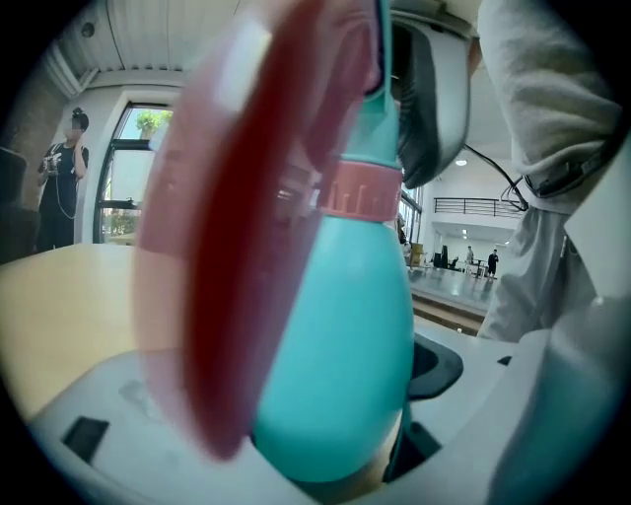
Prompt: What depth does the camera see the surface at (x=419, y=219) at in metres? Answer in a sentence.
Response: The photo places the surface at (x=419, y=219) at a depth of 6.29 metres.

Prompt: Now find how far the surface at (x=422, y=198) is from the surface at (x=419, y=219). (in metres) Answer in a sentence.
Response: Going straight from the surface at (x=419, y=219) to the surface at (x=422, y=198) covers 1.02 metres.

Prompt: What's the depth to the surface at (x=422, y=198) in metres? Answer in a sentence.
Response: The surface at (x=422, y=198) lies at roughly 6.06 metres from the camera.

